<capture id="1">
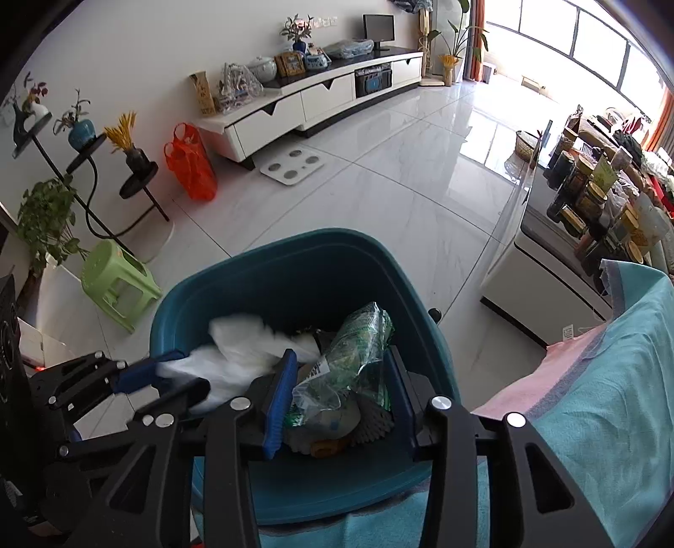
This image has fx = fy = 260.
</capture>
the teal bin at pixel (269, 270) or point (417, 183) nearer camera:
The teal bin at pixel (269, 270).
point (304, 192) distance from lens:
1.21m.
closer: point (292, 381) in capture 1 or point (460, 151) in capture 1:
Point (292, 381) in capture 1.
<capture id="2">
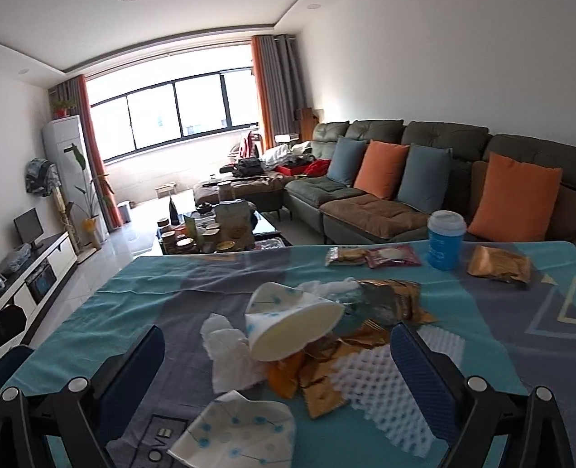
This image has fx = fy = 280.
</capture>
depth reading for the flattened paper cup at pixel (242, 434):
0.16m.
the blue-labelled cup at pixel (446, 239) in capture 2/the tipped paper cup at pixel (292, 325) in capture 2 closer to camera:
The tipped paper cup.
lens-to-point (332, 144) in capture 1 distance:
1.41m.
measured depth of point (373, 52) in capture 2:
2.17m.
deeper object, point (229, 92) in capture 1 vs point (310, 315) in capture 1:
Point (229, 92) in capture 1.
